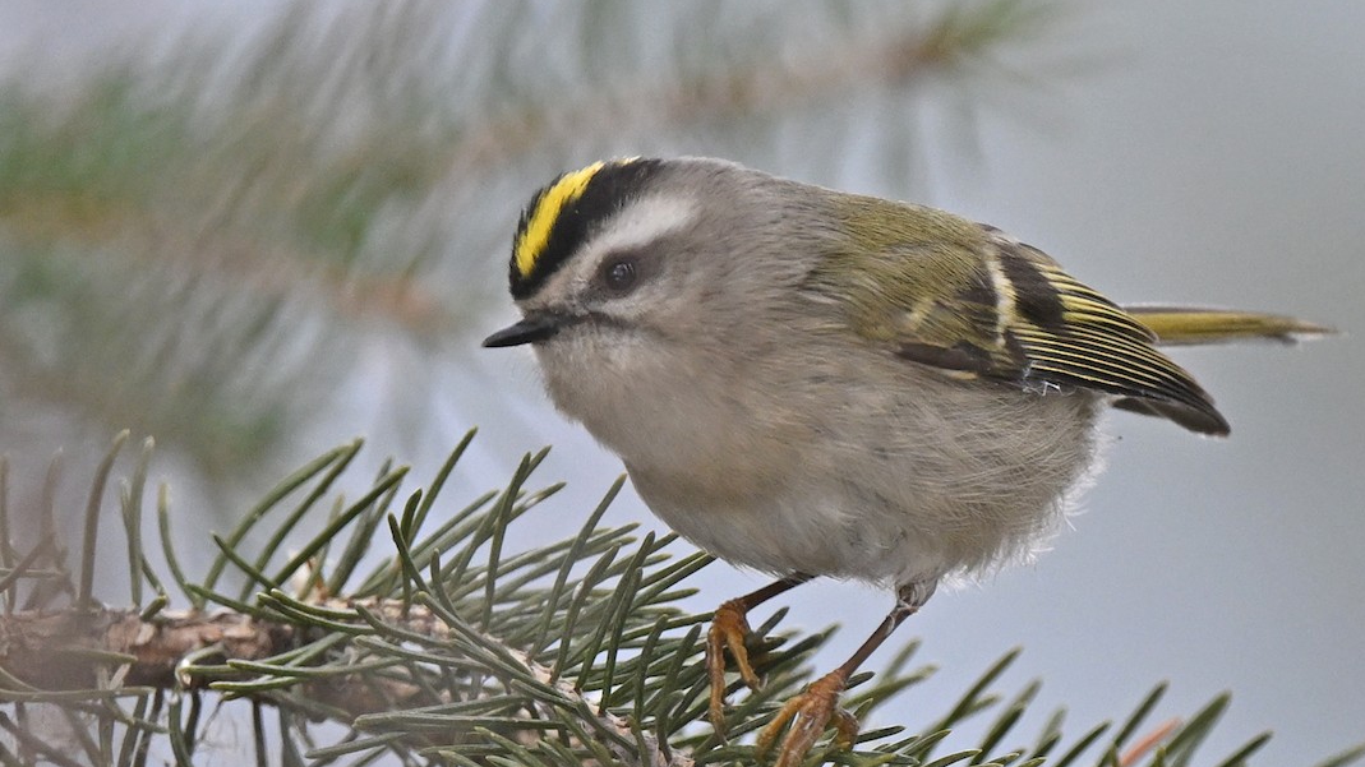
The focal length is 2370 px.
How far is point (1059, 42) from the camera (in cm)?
23.4
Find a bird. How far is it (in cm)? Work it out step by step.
Pixel: (834, 383)
Edge pixels: (515, 304), (1226, 433)
Size in the image = √((1226 - 515)² + (433 - 304)²) = 723 px
Actual size ≈ 6.6 cm
Depth = focal length × actual size / size in the image = 2370 × 6.6 / 723 = 21.6 cm
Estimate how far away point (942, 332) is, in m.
0.229
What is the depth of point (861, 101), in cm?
23.2
